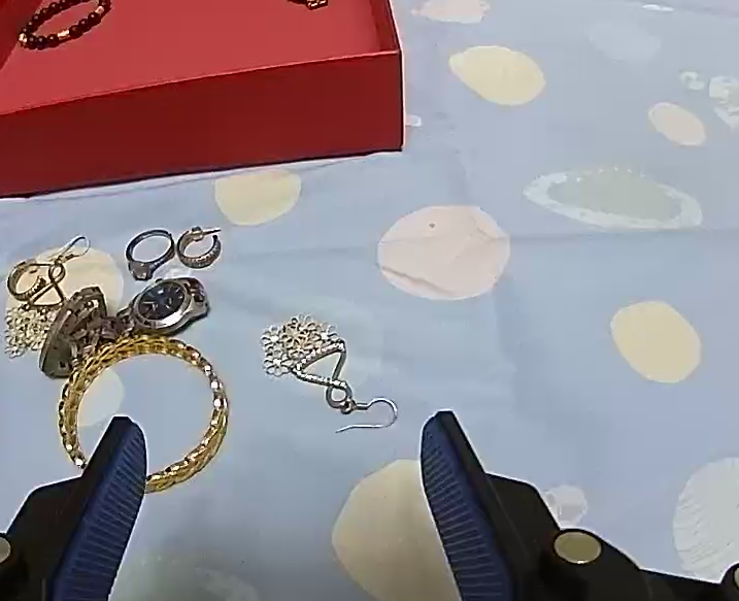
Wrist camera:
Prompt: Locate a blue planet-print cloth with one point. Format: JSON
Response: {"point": [692, 208]}

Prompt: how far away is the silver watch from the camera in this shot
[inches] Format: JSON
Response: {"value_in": 8.8}

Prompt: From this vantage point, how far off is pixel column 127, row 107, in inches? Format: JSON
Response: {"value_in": 9.1}

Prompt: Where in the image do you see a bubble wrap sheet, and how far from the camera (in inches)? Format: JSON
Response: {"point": null, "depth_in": null}

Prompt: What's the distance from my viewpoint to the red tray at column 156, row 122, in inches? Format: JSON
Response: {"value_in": 9.4}

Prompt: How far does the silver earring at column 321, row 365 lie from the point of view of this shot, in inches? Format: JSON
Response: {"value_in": 8.3}

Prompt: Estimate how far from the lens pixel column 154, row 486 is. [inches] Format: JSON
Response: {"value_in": 7.4}

